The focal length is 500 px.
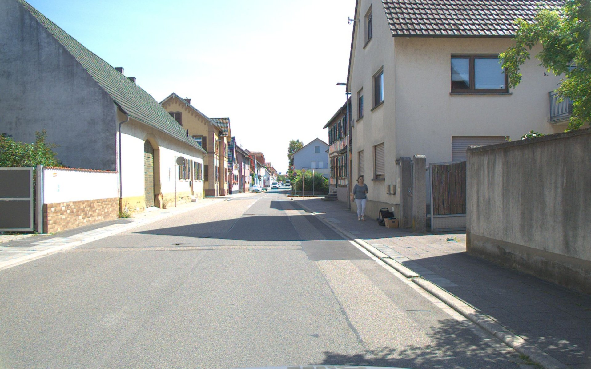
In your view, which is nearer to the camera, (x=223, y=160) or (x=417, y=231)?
(x=417, y=231)

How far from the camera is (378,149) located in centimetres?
1937

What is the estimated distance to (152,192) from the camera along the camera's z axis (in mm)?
29350

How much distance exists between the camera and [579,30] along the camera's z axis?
182 inches

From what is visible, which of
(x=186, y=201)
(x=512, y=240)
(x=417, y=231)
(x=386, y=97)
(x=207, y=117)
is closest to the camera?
(x=512, y=240)

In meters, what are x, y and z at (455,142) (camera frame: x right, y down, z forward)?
(5.13, -1.23, 16.45)

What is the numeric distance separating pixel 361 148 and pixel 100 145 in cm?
1145

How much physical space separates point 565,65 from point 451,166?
894 cm

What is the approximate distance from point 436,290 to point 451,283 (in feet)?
2.01

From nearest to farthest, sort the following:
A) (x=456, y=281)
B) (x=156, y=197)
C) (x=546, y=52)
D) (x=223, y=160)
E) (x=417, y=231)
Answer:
(x=546, y=52)
(x=456, y=281)
(x=417, y=231)
(x=156, y=197)
(x=223, y=160)

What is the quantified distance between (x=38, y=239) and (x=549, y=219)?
42.1ft

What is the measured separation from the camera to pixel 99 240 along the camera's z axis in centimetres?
1398

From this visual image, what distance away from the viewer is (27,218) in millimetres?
14664

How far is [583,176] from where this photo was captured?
6.55m

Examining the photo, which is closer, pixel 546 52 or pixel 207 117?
pixel 546 52

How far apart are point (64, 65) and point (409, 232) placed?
16454 mm

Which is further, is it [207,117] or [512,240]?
[207,117]

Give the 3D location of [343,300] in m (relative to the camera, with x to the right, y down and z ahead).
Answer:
(0.56, 1.48, 6.50)

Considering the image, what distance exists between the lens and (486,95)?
16006 millimetres

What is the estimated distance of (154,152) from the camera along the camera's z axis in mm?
29892

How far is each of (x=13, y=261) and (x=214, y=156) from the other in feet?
163

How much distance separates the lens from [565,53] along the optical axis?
5344mm

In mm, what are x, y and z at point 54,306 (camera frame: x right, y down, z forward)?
(-3097, 1499, 6261)
